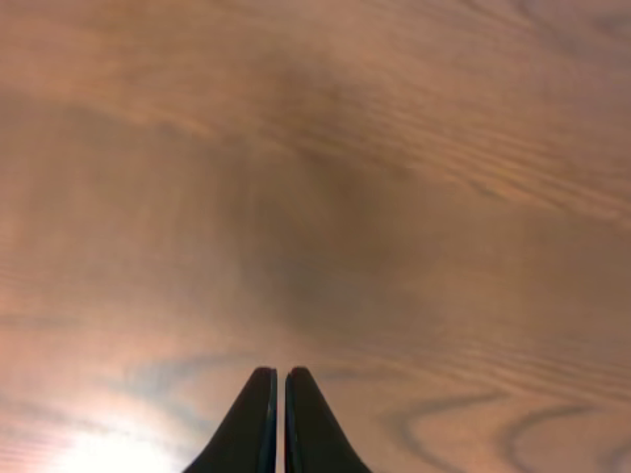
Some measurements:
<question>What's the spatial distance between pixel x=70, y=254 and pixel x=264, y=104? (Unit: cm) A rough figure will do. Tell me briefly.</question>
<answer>The actual distance between pixel x=70, y=254 and pixel x=264, y=104 is close to 22 centimetres.</answer>
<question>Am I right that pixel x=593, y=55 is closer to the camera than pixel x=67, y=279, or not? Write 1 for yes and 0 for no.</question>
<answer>0</answer>
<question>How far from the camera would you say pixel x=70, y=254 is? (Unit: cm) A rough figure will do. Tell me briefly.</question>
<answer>Pixel x=70, y=254 is at a depth of 33 centimetres.</answer>
